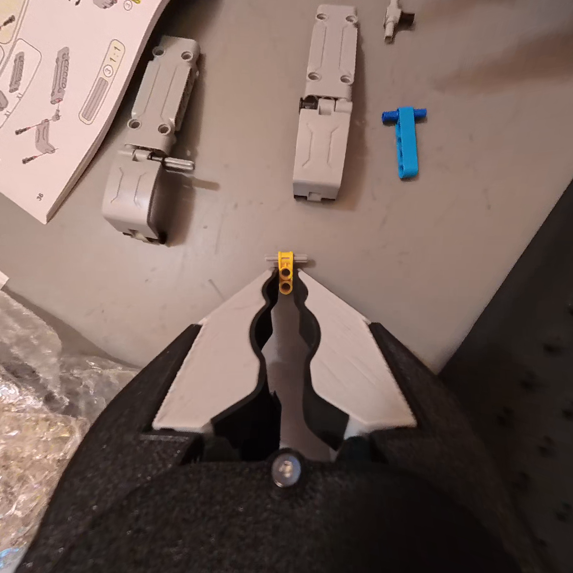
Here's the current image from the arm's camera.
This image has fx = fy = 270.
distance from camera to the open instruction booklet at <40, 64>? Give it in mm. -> Roughly 162 millimetres from the viewpoint.
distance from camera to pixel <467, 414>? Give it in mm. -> Roughly 131 millimetres from the viewpoint.
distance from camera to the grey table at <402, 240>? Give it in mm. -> Roughly 155 millimetres from the viewpoint.
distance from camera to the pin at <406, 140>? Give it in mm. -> Roughly 151 millimetres from the viewpoint.
